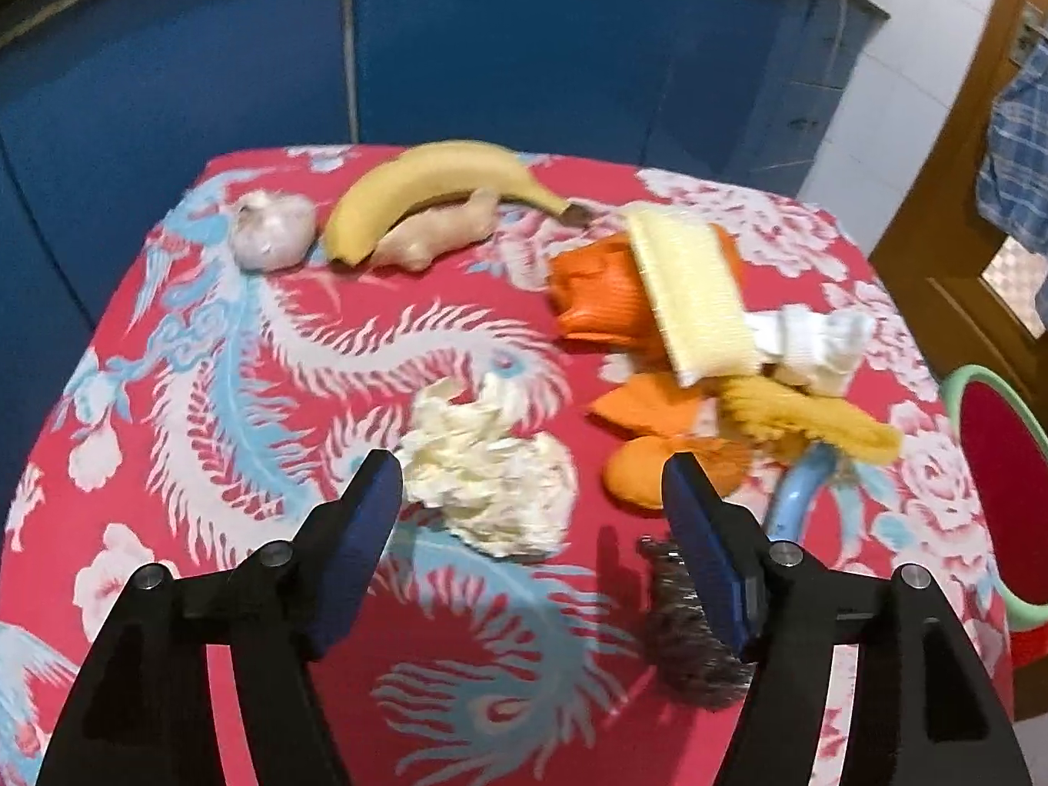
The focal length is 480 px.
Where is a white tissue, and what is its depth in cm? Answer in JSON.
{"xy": [501, 490], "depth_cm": 14.3}
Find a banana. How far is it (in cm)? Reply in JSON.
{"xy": [437, 171], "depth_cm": 27.8}
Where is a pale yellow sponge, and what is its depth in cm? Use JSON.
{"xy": [690, 285], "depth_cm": 20.5}
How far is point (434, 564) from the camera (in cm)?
15.9
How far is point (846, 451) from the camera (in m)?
0.171
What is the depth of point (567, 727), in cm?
12.3
